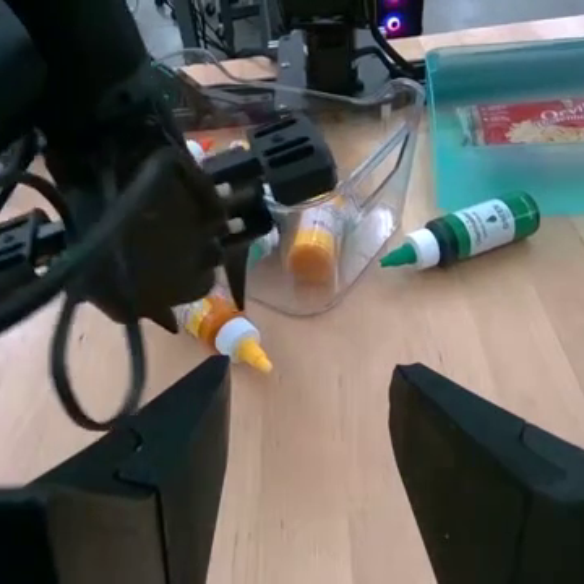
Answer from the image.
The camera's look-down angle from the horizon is 45 degrees.
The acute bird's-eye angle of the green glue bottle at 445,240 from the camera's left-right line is 19 degrees.
